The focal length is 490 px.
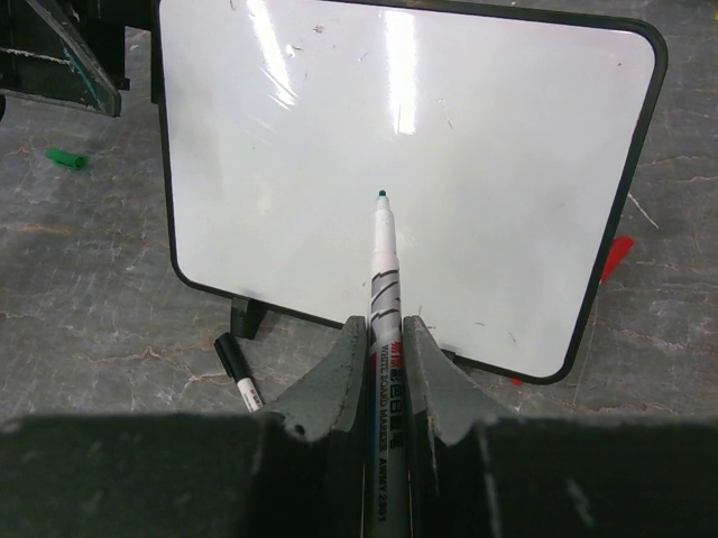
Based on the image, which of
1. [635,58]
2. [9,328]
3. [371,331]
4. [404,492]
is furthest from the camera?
[9,328]

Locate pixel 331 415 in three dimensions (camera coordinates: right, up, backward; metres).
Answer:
(-0.004, -0.022, -0.075)

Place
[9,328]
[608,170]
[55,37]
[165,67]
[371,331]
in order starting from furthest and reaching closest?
[9,328] > [165,67] > [55,37] > [608,170] > [371,331]

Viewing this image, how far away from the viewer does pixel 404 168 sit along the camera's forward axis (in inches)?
11.27

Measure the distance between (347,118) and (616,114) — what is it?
14.6 cm

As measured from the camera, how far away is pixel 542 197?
0.266 meters

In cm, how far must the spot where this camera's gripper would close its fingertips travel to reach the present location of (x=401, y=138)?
16.1

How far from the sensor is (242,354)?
0.373 m

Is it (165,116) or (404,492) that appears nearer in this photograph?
(404,492)

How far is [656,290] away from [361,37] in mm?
268

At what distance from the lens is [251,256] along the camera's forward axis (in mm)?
343

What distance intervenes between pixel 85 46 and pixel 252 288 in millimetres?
174

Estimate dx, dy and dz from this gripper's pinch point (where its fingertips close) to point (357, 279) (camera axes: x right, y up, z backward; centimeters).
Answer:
(-1.0, 1.1, -17.6)

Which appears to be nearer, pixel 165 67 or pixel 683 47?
pixel 165 67

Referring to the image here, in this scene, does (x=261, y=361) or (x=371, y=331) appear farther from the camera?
(x=261, y=361)

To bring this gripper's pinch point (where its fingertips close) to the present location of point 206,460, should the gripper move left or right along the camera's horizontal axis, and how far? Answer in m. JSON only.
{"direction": "left", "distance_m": 0.020}

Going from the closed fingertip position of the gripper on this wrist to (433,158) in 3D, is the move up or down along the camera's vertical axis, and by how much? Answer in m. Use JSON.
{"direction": "up", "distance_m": 0.082}

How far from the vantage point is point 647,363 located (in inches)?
12.47

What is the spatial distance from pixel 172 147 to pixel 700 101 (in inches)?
17.00

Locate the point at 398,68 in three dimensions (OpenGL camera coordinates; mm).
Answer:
(22, 110, -265)

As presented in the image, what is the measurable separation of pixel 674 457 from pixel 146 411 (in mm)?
395

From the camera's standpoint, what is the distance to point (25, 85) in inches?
11.31

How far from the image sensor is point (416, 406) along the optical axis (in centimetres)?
8.2

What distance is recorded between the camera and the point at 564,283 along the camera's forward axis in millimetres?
278

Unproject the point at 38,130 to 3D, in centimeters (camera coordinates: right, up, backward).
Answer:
(-33.4, 14.5, -52.8)

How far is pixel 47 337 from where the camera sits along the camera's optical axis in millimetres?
413

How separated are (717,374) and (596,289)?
122mm
